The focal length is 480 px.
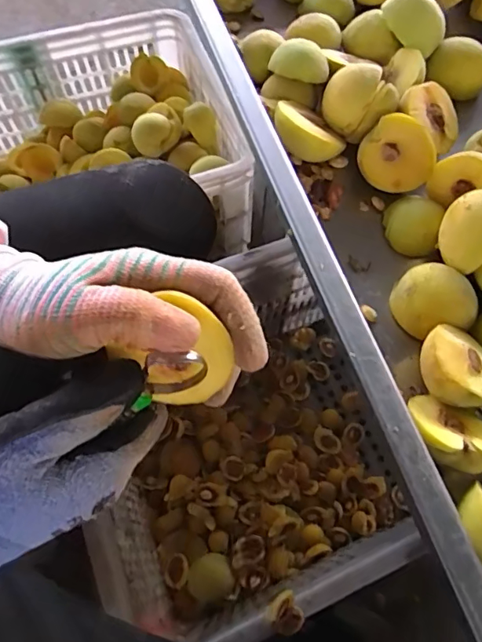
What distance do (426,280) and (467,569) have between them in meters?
0.198

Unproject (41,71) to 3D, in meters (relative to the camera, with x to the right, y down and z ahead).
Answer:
(-0.314, -0.393, 0.764)

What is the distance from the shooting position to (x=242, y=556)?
616 mm

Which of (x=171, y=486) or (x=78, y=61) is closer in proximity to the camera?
(x=171, y=486)

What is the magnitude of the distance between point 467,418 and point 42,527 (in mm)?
272

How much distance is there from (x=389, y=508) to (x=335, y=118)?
523 mm

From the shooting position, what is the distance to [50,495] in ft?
0.710

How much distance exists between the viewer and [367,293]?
0.400 m

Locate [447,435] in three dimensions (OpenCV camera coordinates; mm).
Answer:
(132, 74, 308)

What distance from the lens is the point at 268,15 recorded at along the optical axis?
22.62 inches

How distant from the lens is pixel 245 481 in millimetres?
675

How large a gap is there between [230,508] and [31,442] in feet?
1.612

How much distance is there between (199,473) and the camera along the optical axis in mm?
694

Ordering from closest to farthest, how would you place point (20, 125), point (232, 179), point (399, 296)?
1. point (399, 296)
2. point (232, 179)
3. point (20, 125)

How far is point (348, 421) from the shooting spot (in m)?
0.733

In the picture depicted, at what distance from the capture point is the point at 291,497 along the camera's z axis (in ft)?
2.195

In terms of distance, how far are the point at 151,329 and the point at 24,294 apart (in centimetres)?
6.8

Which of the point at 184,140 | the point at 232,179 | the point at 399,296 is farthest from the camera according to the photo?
the point at 184,140

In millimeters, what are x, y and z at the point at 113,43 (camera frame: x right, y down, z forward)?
(-202, -440, 763)

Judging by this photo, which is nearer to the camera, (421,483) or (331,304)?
(421,483)

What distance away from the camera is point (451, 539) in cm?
27.6

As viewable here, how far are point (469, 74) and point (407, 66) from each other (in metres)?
0.073

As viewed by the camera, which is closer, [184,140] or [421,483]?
[421,483]
